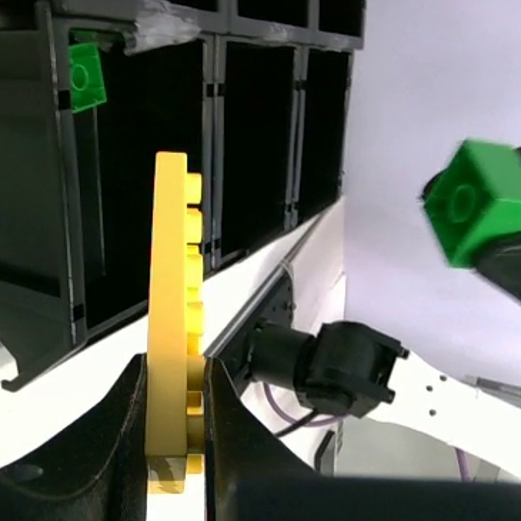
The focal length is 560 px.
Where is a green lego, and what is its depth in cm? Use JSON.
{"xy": [487, 197], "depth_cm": 17.2}
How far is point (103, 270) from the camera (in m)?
0.373
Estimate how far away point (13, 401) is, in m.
0.332
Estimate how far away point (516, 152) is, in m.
0.189
